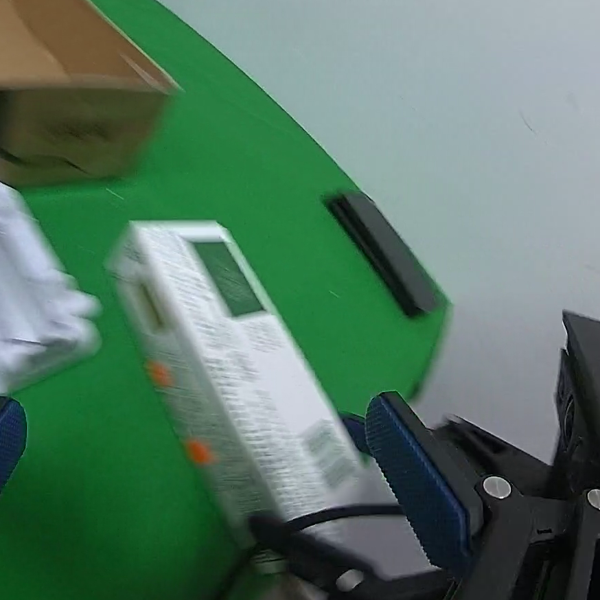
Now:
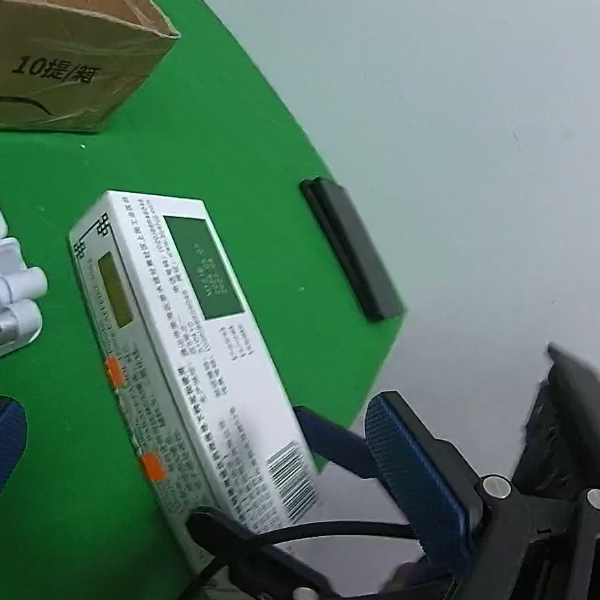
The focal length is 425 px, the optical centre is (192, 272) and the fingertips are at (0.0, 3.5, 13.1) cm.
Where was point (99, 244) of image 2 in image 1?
[133, 266]
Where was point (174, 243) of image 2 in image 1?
[195, 259]
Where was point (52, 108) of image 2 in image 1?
[79, 163]
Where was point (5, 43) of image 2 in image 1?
[31, 116]
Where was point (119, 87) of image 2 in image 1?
[136, 139]
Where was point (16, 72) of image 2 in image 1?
[44, 138]
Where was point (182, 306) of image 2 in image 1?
[207, 306]
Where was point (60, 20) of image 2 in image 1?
[74, 95]
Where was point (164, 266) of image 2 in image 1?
[188, 275]
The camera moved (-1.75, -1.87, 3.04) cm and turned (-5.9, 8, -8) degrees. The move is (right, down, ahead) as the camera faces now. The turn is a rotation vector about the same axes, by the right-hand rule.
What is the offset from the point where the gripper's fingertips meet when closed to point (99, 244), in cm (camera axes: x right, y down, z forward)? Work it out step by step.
Match in image 1: (133, 266)
Lens distortion: small
Without the rotation = (133, 266) rotated by (5.9, -8, 8) degrees = (75, 208)
Parallax in y = 208 - 244 = -36 px
Pixels from centre = 208 - 272 = -64 px
Depth = (focal length · move down - pixels from centre · move ahead) / parallax = (425 · (-1.87) - (-64) · 3.04) / (-36) = (-794.75 - (-194.56)) / (-36) = -600.19 / (-36) = 16.7 cm
Right of the camera = (x - centre x) · depth / focal length = (99 - 192) · 16.7 / 425 = -3.7 cm
Down from the camera = (y - centre y) · depth / focal length = (244 - 272) · 16.7 / 425 = -1.1 cm
From the fingertips = (right, down, depth) - fingertips = (-3.7, -1.1, 16.7) - (0.0, 3.5, 13.1) = (-3.7, -4.6, 3.6) cm
Between the fingers? no
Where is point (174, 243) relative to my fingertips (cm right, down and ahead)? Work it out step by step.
Match in image 1: (195, 259)
Lens distortion: small
Without the rotation = (195, 259) rotated by (5.9, -8, 8) degrees = (140, 211)
Parallax in x = 140 - 174 = -34 px
Pixels from centre = 140 - 192 = -52 px
Depth = (focal length · move right - pixels from centre · move ahead) / parallax = (425 · (-1.75) - (-52) · 3.04) / (-34) = (-743.75 - (-158.08)) / (-34) = -585.67 / (-34) = 17.2 cm
Right of the camera = (x - centre x) · depth / focal length = (174 - 192) · 17.2 / 425 = -0.7 cm
Down from the camera = (y - centre y) · depth / focal length = (243 - 272) · 17.2 / 425 = -1.2 cm
From the fingertips = (right, down, depth) - fingertips = (-0.7, -1.2, 17.2) - (0.0, 3.5, 13.1) = (-0.7, -4.7, 4.1) cm
Between the fingers? no
